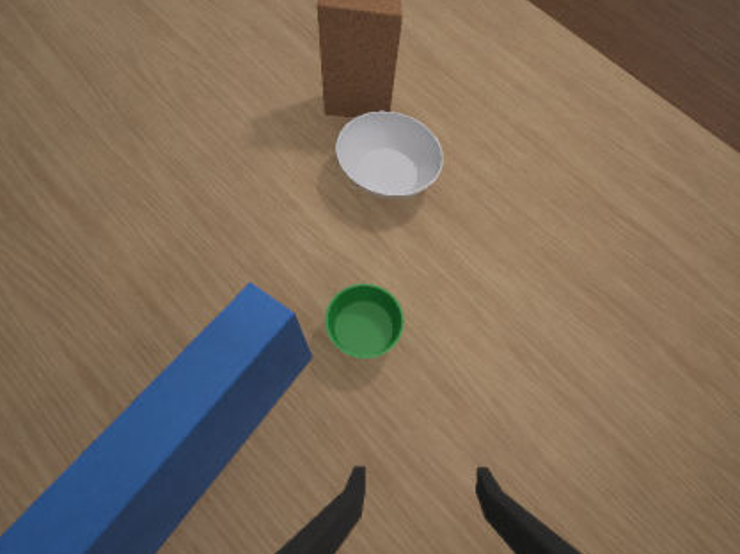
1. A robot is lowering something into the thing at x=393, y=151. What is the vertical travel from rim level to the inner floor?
30 mm
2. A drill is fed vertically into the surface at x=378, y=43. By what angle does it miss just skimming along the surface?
0°
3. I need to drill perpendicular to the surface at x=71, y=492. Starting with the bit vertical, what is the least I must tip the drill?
0°
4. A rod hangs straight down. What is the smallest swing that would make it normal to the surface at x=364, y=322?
0°
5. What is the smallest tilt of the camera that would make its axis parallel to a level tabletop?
64°
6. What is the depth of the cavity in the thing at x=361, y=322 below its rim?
23 mm
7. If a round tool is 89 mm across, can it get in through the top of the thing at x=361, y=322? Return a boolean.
false
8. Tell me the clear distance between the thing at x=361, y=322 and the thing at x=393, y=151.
95 mm
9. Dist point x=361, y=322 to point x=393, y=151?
209 mm
